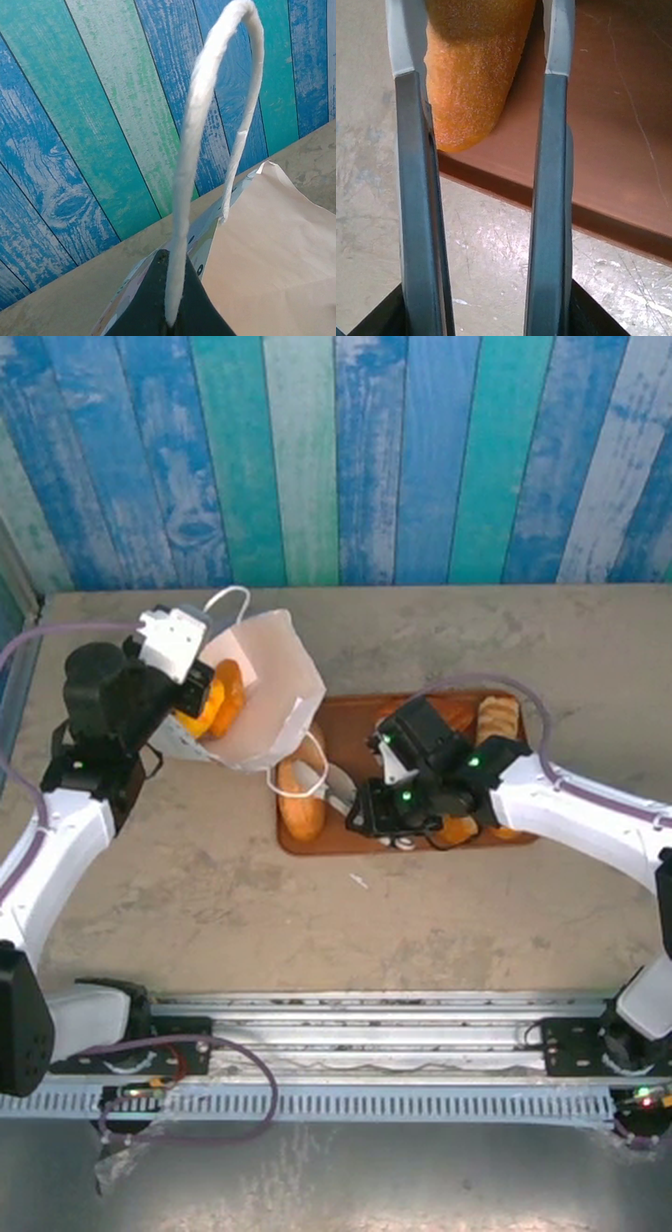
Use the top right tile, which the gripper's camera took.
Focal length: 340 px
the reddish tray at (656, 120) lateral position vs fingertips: Right by 3.0in.
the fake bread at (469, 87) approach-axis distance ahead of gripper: 3.3in.
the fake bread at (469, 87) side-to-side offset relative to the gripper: Left by 0.3in.
